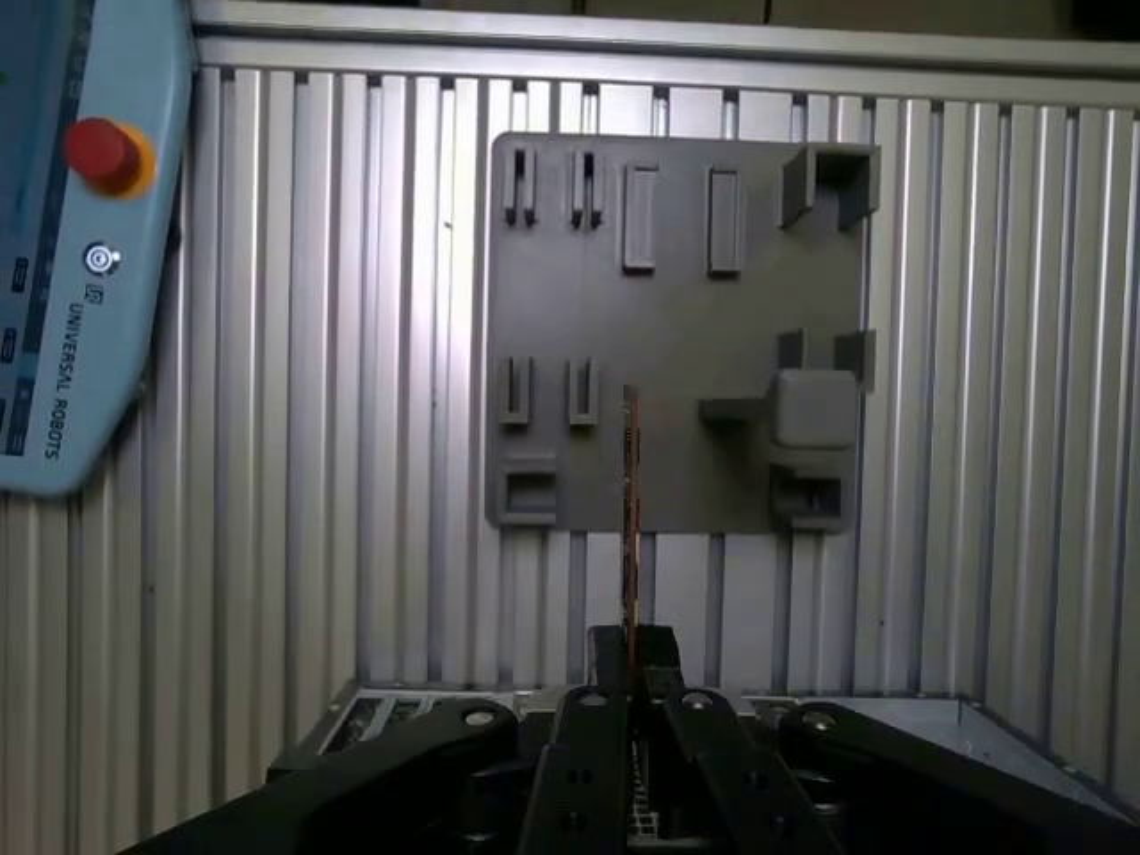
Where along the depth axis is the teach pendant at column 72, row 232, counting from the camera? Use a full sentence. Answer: Seen from the camera, the teach pendant at column 72, row 232 lies at a depth of 34.7 centimeters.
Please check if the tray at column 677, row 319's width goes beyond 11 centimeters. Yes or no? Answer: yes
